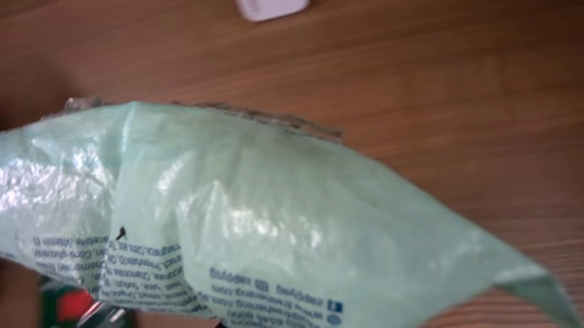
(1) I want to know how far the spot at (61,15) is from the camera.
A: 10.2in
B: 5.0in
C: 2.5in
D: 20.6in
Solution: D
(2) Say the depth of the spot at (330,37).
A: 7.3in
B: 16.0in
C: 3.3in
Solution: B
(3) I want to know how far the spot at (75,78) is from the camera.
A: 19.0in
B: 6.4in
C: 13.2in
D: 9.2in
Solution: A
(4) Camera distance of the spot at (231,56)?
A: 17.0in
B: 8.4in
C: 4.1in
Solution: A
